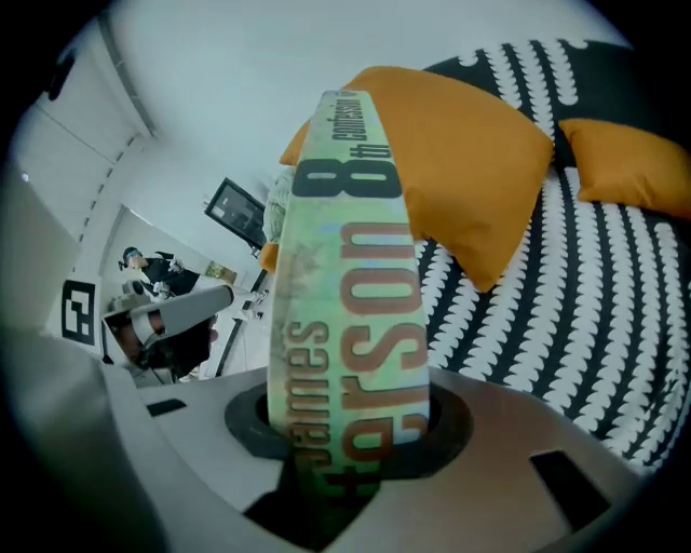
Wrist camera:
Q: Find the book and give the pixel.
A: (346, 314)
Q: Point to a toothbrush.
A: Not in view
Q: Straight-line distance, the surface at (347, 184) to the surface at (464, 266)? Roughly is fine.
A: About 10 in
